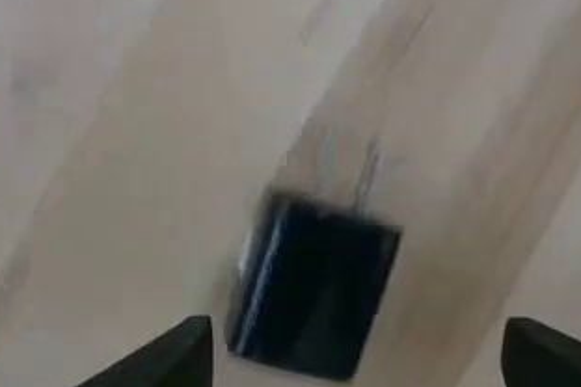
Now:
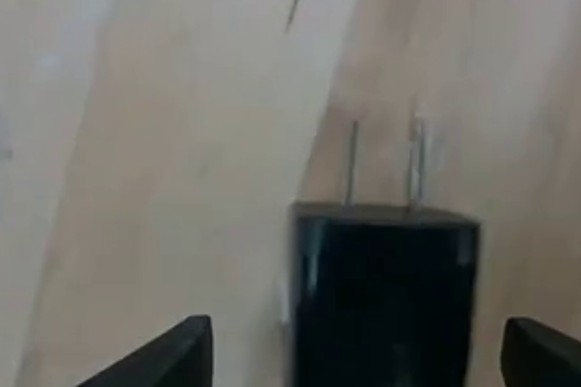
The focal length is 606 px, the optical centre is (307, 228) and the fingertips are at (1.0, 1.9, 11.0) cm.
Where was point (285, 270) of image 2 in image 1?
[250, 233]
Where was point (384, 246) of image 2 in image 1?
[331, 229]
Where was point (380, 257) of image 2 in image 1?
[326, 237]
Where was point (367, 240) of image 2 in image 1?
[320, 222]
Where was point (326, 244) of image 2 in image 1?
[290, 218]
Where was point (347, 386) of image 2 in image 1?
[277, 328]
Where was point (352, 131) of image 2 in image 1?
[326, 137]
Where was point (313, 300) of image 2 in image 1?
[270, 258]
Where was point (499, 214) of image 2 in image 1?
[419, 229]
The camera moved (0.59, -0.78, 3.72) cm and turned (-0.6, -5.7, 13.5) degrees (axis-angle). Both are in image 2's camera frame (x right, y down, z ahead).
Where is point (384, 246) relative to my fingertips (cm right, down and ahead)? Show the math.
In image 1: (331, 229)
Lens distortion: small
Corrected for the turn = (331, 229) rotated by (0.6, 5.7, -13.5) degrees = (390, 210)
Disparity in y = 210 - 246 = -36 px
Pixels from centre = 210 - 228 = -18 px
Depth = (focal length * move down - pixels from centre * move ahead) / disparity = (606 * (-0.78) - (-18) * 3.72) / (-36) = (-472.68 - (-66.96)) / (-36) = -405.72 / (-36) = 11.3 cm
Right of the camera = (x - centre x) * depth / focal length = (384 - 307) * 11.3 / 606 = 1.4 cm
Down from the camera = (y - centre y) * depth / focal length = (246 - 228) * 11.3 / 606 = 0.3 cm
Offset = (right, down, depth) - fingertips = (1.4, 0.3, 11.3) - (1.0, 1.9, 11.0) = (0.4, -1.6, 0.3) cm
Between the fingers? maybe
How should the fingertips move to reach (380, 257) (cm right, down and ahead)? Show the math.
In image 1: (326, 237)
Lens distortion: small
Corrected for the turn = (326, 237) rotated by (0.6, 5.7, -13.5) degrees = (387, 219)
Disparity in y = 219 - 257 = -38 px
Pixels from centre = 219 - 228 = -9 px
Depth = (focal length * move down - pixels from centre * move ahead) / disparity = (606 * (-0.78) - (-9) * 3.72) / (-38) = (-472.68 - (-33.48)) / (-38) = -439.2 / (-38) = 11.6 cm
Right of the camera = (x - centre x) * depth / focal length = (380 - 307) * 11.6 / 606 = 1.4 cm
Down from the camera = (y - centre y) * depth / focal length = (257 - 228) * 11.6 / 606 = 0.6 cm
Offset = (right, down, depth) - fingertips = (1.4, 0.6, 11.6) - (1.0, 1.9, 11.0) = (0.4, -1.3, 0.6) cm
Between the fingers? maybe
